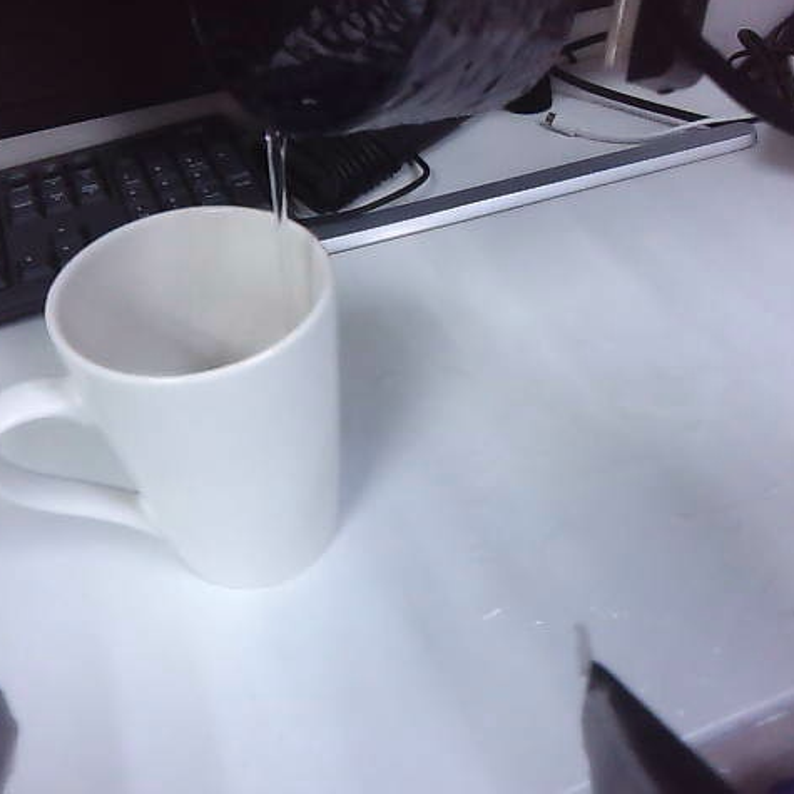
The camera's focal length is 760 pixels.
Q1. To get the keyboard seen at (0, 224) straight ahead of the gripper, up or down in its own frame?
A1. The gripper should go down.

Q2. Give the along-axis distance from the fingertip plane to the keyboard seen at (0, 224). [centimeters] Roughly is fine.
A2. Estimated 36 cm.

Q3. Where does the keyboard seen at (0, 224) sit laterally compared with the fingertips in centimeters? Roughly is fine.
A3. Estimate: 20 cm left.

